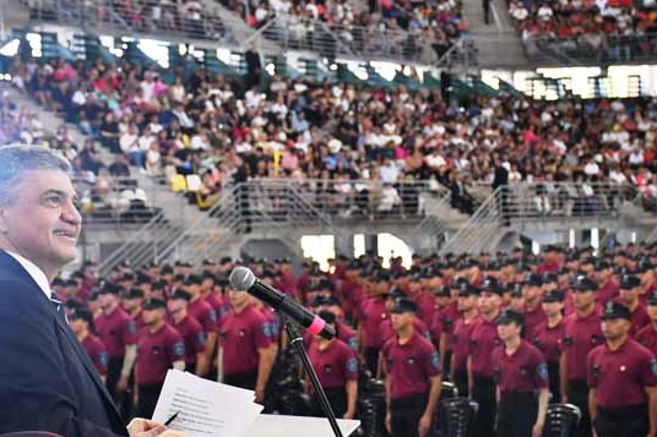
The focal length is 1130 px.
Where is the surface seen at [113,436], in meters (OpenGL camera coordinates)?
(-0.47, -0.48, -2.49)

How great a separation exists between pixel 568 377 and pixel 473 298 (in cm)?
168

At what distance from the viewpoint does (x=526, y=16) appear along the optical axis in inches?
1473

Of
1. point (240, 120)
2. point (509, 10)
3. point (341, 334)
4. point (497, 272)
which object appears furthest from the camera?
point (509, 10)

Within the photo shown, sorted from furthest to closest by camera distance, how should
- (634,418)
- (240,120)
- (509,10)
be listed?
1. (509,10)
2. (240,120)
3. (634,418)

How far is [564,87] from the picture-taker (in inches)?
1412

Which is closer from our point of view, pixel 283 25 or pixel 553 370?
pixel 553 370

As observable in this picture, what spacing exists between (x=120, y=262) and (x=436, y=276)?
612cm

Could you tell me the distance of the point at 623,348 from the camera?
7.78 metres

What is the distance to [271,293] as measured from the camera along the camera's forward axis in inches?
125

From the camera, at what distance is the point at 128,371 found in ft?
37.5

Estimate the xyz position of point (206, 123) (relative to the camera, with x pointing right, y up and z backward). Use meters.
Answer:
(-2.53, 1.98, -23.62)

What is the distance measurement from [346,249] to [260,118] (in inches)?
164

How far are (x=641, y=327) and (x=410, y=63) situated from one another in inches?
901

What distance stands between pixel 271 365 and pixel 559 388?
2725 mm

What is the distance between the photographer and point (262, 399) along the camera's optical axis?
10.7 m

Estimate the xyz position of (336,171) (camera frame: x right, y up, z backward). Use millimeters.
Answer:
(172, 997, -24233)

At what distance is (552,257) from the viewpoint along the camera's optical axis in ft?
59.2

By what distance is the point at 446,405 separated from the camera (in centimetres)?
890

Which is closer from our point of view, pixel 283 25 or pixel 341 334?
pixel 341 334

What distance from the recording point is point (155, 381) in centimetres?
1066

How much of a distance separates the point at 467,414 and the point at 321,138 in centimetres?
1736

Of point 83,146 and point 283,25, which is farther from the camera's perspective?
point 283,25
